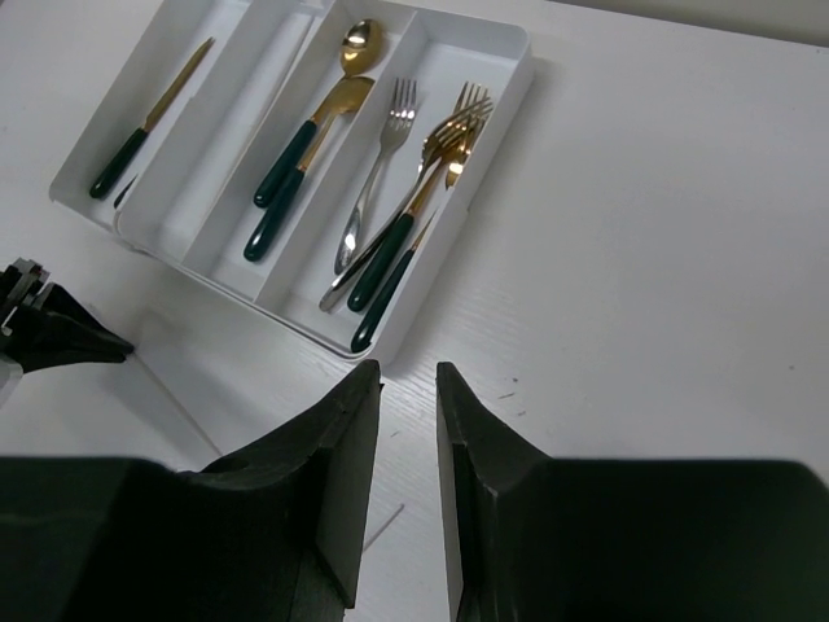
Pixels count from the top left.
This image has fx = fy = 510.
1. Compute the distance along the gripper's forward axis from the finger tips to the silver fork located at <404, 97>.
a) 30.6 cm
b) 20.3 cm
a) 30.6 cm
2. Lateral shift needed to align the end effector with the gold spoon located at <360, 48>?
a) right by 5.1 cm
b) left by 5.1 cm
b) left by 5.1 cm
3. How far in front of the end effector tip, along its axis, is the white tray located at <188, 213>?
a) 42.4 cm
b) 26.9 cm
b) 26.9 cm
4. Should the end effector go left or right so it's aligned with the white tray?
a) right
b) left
b) left
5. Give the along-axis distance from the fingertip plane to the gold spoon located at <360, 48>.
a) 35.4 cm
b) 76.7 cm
a) 35.4 cm
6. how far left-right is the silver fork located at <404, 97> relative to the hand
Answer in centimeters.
left by 1.3 cm
